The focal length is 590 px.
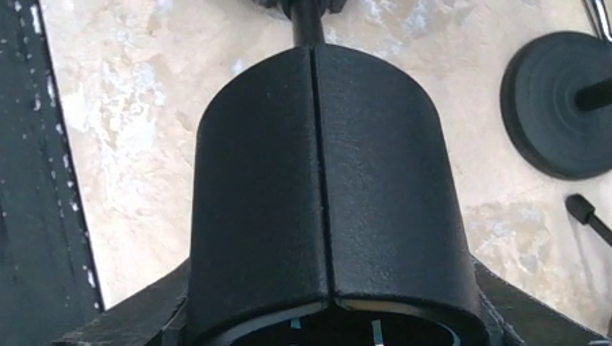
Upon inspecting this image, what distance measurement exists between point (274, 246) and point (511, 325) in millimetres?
38

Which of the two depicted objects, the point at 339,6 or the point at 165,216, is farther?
the point at 165,216

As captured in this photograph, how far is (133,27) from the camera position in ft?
1.227

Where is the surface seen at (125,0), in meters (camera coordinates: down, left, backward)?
(-0.109, 0.113, -0.375)

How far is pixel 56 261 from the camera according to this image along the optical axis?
0.347m

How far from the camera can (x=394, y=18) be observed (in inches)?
15.99

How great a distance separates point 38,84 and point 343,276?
329mm

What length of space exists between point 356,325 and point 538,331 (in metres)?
0.037

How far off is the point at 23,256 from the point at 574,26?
1.334ft

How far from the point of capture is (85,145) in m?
0.361

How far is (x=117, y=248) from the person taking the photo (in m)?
0.357

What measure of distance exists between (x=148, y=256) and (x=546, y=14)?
330mm

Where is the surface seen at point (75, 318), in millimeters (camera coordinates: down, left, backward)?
(83, 132, -345)

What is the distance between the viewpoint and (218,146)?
0.103 meters

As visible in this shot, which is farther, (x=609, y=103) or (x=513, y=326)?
(x=609, y=103)

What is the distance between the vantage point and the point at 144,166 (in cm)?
36.5

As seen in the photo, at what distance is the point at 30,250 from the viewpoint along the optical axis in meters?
0.344

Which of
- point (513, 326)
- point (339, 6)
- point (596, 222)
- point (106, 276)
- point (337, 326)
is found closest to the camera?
point (513, 326)

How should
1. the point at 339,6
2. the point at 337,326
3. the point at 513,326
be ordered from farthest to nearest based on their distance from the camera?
1. the point at 339,6
2. the point at 337,326
3. the point at 513,326

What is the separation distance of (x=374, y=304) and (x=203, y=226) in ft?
0.110

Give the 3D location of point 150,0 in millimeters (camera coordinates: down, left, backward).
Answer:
(-109, 98, -378)

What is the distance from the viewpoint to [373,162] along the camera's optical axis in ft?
0.298

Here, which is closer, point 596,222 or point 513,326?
point 513,326
